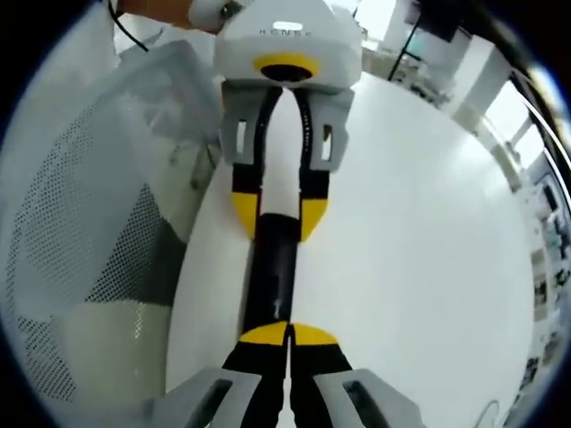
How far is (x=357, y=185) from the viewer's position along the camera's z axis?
0.740 ft

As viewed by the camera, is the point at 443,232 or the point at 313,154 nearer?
the point at 313,154

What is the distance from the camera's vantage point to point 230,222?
18.3cm

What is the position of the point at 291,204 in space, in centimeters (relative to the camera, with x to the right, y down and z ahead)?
(0.6, -1.0, 20.0)

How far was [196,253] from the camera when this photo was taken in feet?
0.54

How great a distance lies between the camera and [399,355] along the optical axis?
0.13 m

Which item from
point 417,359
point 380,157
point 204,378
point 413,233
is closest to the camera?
point 204,378

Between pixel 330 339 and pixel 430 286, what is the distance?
18.5 cm

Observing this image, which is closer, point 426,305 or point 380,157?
point 426,305

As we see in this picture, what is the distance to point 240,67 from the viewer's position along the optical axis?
0.247 ft

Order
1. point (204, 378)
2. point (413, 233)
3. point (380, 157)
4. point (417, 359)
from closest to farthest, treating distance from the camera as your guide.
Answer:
point (204, 378)
point (417, 359)
point (413, 233)
point (380, 157)

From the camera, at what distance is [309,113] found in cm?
12.2

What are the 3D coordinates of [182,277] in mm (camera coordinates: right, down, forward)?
(-96, 58, 151)

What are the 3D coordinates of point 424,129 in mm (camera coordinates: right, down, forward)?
(357, -228, 362)

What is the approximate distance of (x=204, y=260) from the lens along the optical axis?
0.16 m

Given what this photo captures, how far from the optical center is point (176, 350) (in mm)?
118

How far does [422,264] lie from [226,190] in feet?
0.82

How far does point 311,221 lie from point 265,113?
9.4 centimetres

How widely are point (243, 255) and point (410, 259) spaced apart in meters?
0.19

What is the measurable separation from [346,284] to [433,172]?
0.947 ft

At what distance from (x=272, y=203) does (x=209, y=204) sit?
6.7 centimetres

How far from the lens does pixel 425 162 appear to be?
284mm

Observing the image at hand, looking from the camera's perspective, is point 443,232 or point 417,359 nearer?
point 417,359
